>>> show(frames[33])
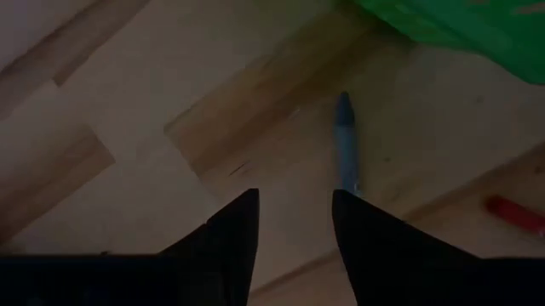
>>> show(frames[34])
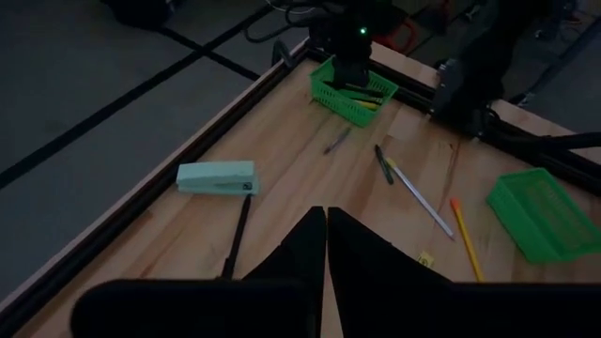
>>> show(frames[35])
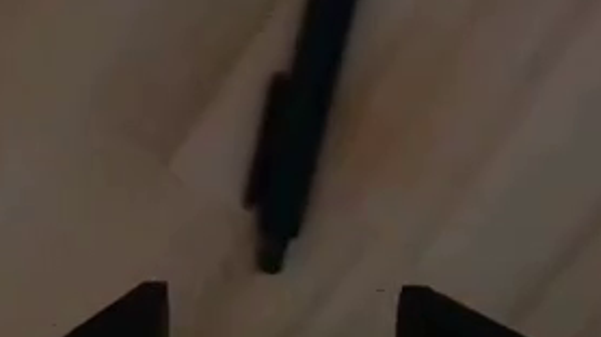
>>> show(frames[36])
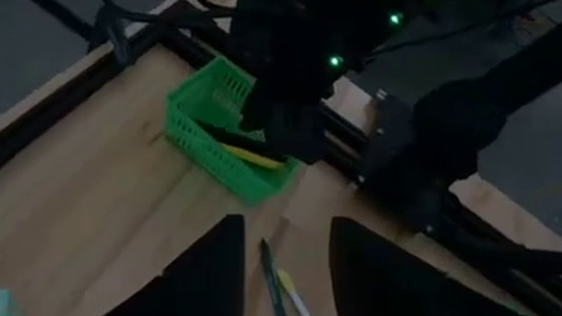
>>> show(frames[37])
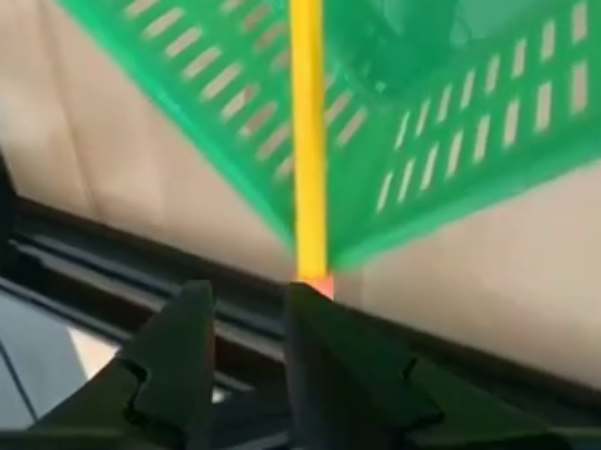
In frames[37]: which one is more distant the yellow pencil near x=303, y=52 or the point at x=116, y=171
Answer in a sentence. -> It would be the point at x=116, y=171.
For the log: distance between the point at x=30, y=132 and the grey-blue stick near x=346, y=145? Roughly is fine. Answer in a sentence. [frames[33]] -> It comes to 15 centimeters.
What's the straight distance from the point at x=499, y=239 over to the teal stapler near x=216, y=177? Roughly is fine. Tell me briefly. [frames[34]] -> 47 centimeters or so.
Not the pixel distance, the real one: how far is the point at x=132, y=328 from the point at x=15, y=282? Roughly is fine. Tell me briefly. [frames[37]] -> Approximately 7 centimeters.
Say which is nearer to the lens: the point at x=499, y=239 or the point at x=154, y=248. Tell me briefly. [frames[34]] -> Going with the point at x=154, y=248.
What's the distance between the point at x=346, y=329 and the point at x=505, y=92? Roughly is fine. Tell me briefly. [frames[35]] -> Around 6 centimeters.
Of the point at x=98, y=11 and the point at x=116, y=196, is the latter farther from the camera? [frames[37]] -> Yep.
